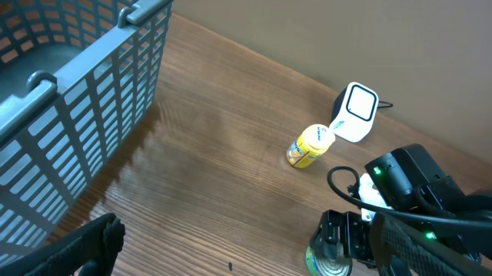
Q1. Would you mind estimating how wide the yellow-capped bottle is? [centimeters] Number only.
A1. 5.3

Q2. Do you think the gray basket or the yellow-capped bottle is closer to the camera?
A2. gray basket

